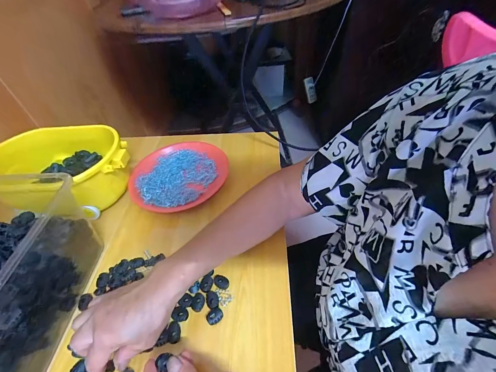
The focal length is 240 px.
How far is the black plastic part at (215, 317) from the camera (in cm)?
31.9
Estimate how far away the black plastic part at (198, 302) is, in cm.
33.4
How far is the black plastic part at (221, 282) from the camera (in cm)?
35.2
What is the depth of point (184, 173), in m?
0.492
